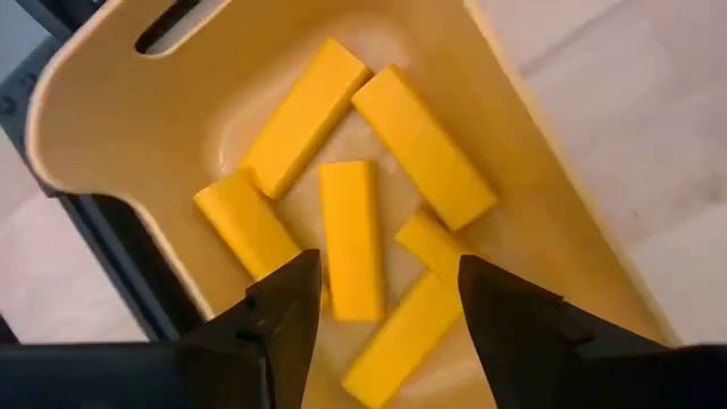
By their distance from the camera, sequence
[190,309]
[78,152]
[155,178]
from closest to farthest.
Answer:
[78,152], [155,178], [190,309]

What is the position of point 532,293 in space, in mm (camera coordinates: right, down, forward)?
(36, 18, 79)

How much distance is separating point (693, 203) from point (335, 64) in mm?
162

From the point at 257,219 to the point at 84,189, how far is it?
6.5cm

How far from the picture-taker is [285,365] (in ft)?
0.23

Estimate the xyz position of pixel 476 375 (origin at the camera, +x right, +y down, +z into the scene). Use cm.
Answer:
(5.4, 8.2, 17.9)

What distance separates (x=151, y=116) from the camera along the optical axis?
0.492 ft

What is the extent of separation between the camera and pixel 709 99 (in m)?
0.14

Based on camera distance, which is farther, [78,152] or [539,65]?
[539,65]

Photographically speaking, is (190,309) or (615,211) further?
(190,309)

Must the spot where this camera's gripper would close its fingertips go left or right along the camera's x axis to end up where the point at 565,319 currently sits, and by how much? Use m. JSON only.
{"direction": "right", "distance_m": 0.027}

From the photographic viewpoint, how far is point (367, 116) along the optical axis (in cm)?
15.9

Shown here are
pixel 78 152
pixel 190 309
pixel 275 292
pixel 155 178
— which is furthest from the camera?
pixel 190 309

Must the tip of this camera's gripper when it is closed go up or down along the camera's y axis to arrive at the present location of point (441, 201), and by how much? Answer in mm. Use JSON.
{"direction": "up", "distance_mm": 22}

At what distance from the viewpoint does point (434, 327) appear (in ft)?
0.55

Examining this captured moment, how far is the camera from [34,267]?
225 millimetres

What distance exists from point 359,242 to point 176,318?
108 millimetres

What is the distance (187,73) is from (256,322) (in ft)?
0.40

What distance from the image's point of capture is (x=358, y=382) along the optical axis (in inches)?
7.16

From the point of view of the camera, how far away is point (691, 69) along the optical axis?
0.14 metres

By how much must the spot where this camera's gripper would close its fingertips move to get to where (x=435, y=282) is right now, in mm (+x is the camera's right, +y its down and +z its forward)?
(21, 14, 55)

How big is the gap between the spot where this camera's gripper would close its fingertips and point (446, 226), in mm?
66

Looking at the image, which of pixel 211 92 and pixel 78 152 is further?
pixel 211 92

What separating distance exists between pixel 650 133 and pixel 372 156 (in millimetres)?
117

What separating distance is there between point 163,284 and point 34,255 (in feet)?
0.33

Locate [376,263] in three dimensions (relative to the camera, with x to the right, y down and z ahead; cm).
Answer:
(0.5, 2.5, 16.8)

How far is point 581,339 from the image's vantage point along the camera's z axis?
2.40 inches
